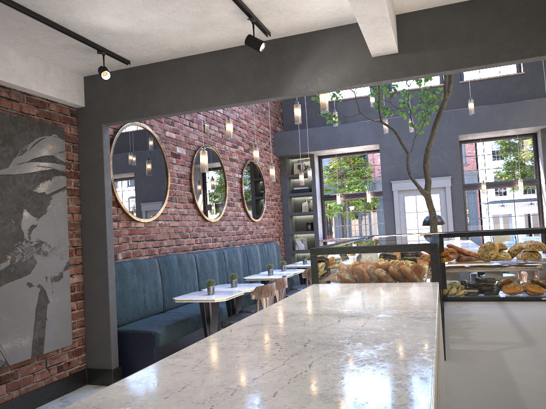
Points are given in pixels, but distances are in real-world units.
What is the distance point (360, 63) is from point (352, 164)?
22.4 feet

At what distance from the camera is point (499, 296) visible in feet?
9.87

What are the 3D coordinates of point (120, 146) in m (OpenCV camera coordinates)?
(-1.70, -0.69, 5.26)

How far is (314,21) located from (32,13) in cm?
204

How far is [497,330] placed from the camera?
2236 millimetres

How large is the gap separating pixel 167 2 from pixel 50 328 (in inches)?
114

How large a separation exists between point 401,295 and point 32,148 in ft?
12.0

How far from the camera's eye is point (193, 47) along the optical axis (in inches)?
161

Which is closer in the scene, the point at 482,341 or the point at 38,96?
the point at 482,341

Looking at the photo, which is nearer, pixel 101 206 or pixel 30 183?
pixel 30 183

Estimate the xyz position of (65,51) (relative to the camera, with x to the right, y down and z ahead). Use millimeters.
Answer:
(-1767, -1341, 4032)

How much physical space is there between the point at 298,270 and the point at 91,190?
11.7 feet

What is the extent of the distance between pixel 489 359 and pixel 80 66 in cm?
414

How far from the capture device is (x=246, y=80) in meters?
4.08

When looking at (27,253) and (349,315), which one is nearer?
(349,315)

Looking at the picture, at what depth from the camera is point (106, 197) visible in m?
4.56

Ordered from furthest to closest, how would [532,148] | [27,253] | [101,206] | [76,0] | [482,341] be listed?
[532,148] → [101,206] → [27,253] → [76,0] → [482,341]

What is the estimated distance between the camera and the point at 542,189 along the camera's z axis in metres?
9.10

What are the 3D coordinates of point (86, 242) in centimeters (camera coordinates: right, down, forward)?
(-182, 32, 461)

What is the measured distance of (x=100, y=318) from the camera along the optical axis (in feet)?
14.9

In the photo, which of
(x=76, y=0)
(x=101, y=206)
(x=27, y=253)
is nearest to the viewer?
(x=76, y=0)

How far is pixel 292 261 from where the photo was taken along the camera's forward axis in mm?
10520

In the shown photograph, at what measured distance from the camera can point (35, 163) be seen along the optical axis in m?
4.11
